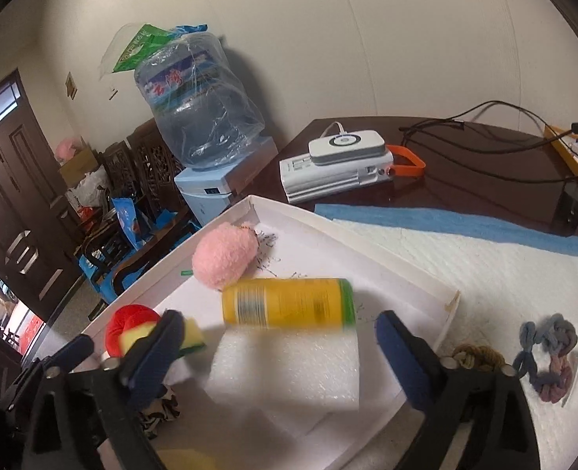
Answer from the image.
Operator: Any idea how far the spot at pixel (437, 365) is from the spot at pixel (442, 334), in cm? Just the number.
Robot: 6.3
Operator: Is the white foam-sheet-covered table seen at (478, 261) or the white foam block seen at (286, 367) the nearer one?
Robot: white foam block
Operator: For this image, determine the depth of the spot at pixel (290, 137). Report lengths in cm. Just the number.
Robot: 72.2
